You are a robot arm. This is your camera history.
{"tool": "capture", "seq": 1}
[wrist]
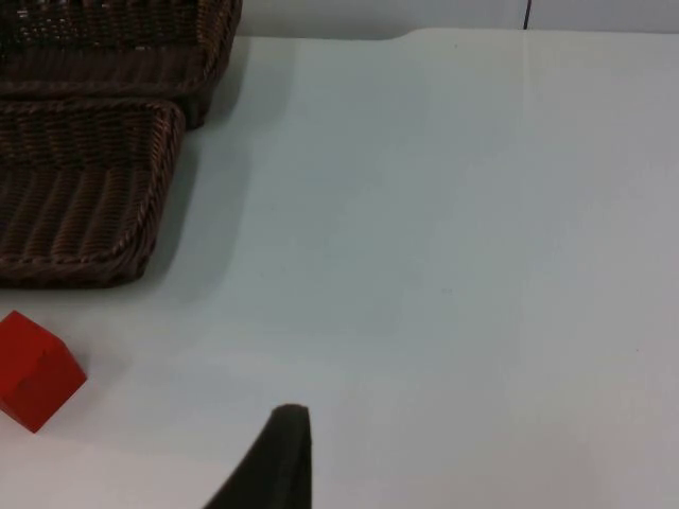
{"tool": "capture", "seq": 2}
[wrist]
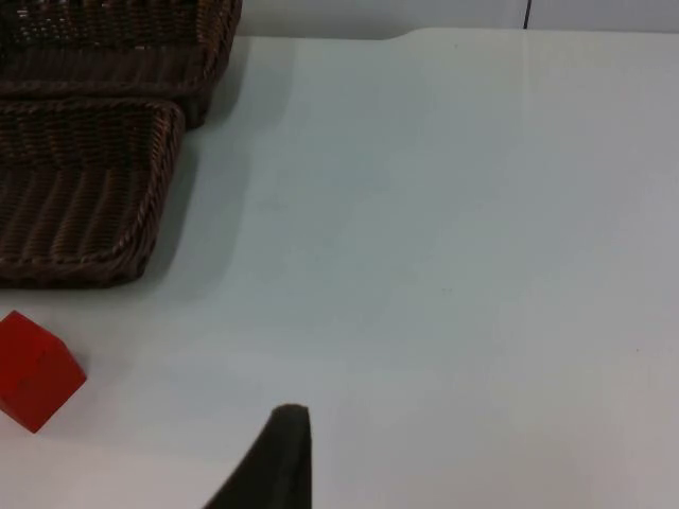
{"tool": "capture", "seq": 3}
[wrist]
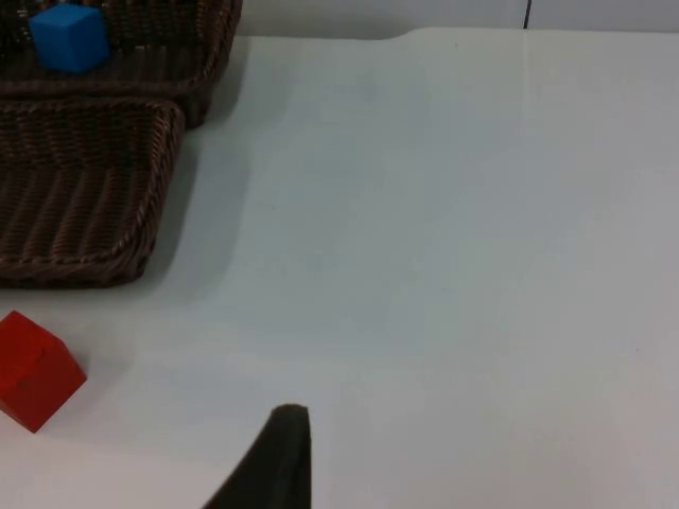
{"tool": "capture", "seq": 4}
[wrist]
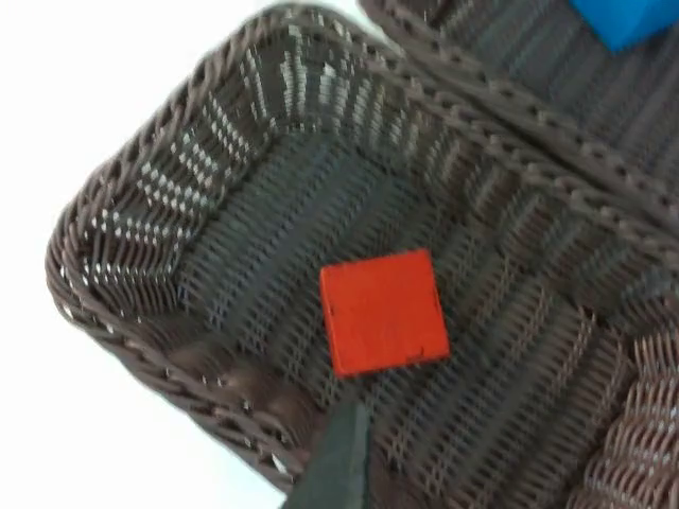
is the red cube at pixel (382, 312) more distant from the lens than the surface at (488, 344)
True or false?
false
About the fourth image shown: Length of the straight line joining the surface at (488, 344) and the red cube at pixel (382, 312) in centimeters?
7.8 cm
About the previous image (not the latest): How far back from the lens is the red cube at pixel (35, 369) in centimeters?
41.3 cm
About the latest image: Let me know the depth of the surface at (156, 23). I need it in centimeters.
38.5 cm
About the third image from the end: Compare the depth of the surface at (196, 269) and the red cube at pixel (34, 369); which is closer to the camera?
the red cube at pixel (34, 369)
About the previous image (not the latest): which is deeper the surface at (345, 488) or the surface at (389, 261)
the surface at (389, 261)
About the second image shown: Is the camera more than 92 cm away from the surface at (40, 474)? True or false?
false
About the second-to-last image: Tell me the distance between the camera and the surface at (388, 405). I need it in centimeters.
43.0 cm
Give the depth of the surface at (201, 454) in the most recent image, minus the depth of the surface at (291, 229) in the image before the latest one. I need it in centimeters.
-21.4 cm
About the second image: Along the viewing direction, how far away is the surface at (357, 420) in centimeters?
42.5 cm
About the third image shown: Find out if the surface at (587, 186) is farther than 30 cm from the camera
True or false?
true
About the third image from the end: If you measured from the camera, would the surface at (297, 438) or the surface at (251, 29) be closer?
the surface at (297, 438)
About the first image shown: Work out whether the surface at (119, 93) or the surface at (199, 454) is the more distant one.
the surface at (119, 93)
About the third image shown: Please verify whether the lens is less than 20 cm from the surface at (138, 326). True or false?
false
